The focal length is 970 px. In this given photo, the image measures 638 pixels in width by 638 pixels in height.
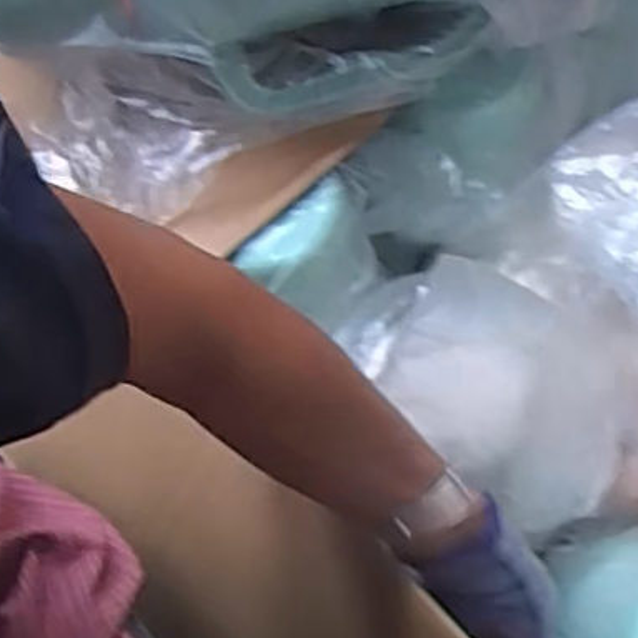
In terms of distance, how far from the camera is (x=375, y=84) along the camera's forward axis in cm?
55.4

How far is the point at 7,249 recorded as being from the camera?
284 mm

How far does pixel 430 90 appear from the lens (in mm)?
579

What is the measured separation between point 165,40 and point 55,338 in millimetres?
253

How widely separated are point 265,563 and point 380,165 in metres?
0.24

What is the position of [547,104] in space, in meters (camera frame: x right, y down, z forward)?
(0.150, -0.142, 0.624)

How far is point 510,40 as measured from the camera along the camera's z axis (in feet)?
1.90

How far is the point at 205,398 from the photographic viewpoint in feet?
1.28

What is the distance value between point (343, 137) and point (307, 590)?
0.844ft

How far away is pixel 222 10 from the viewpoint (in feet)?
1.67

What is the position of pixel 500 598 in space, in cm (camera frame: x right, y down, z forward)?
(9.1, 13.8, 50.4)

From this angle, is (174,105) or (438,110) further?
(438,110)

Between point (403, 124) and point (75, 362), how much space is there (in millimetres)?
329

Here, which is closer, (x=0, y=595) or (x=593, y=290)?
(x=0, y=595)

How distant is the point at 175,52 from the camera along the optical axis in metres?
0.51

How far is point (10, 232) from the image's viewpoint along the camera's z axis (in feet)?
0.94

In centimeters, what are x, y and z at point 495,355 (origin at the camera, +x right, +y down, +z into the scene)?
(8.8, 1.7, 48.8)

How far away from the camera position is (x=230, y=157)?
0.55 meters

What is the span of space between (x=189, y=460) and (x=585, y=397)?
0.23 meters

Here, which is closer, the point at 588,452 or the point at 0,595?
the point at 0,595

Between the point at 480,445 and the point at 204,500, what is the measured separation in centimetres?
16.9
